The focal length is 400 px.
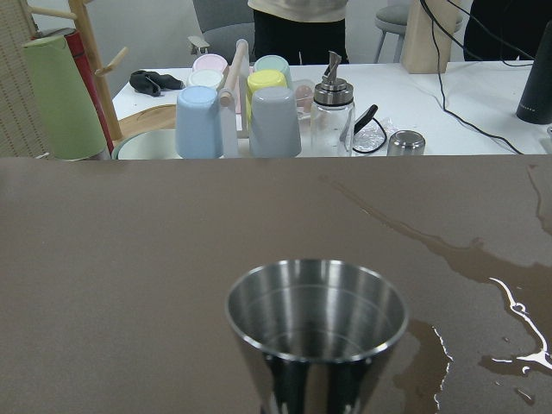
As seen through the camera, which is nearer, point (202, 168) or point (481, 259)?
point (481, 259)

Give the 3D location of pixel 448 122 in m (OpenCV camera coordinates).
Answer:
(0.343, -0.173, 0.803)

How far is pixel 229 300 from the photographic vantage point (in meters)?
0.195

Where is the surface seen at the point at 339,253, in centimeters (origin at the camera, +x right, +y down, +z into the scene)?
(5.7, 4.0, 36.3)

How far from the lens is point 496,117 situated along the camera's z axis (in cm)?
81.5

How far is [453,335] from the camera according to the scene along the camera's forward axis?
0.957 ft

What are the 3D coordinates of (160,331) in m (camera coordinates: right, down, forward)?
(-0.087, 0.092, 0.301)

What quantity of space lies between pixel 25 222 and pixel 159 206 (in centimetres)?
13.6

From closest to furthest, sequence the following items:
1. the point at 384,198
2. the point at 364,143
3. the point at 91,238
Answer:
the point at 91,238
the point at 384,198
the point at 364,143

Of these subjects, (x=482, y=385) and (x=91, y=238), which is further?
(x=91, y=238)

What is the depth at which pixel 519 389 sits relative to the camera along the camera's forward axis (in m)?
0.258

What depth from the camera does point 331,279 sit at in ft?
0.709

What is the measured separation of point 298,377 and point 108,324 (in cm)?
20.1

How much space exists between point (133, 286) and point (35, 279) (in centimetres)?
8.9

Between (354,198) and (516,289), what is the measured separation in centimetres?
17.1

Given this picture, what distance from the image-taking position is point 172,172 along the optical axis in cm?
47.8

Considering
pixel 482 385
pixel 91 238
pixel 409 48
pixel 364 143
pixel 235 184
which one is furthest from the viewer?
pixel 409 48

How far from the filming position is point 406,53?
103.8cm

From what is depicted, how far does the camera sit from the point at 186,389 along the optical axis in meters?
0.264

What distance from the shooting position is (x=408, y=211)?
40.9cm

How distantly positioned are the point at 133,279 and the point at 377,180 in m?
0.277

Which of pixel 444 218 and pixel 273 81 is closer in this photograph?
pixel 444 218

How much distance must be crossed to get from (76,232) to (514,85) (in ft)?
3.258
